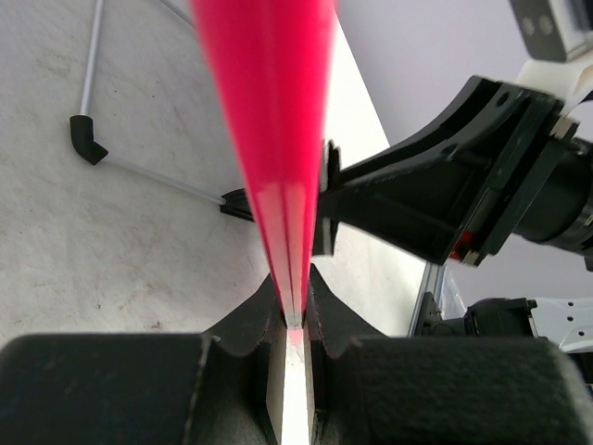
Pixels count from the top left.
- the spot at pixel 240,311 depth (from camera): 4 in
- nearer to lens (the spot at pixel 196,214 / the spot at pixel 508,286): the spot at pixel 196,214
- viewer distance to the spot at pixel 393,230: 8 in
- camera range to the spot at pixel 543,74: 8 in
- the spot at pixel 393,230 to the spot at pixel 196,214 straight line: 5 in
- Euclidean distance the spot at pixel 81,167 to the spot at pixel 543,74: 10 in
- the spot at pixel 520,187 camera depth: 7 in
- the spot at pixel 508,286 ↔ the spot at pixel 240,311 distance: 33 in
